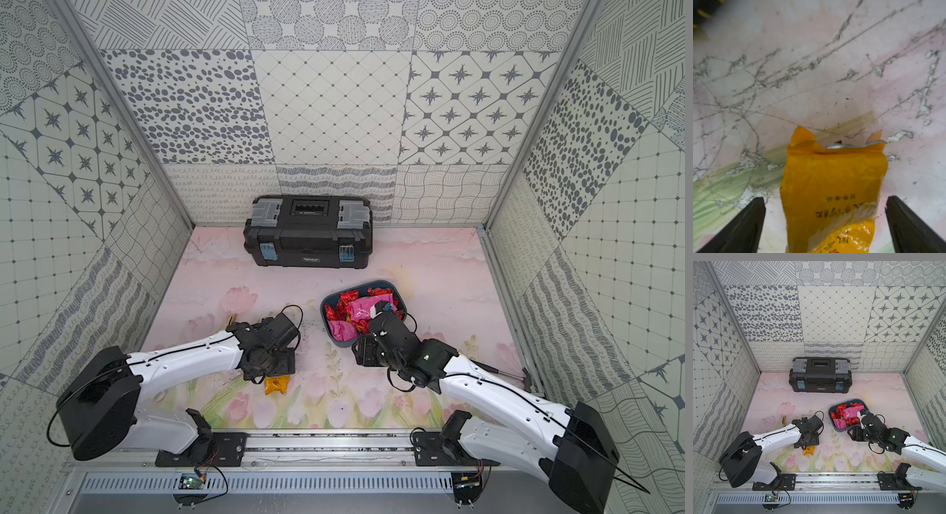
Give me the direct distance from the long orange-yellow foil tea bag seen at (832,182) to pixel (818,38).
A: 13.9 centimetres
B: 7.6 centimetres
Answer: B
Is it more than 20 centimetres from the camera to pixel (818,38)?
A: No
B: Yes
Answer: A
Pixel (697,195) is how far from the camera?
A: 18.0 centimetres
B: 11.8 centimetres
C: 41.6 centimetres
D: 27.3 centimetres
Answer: B
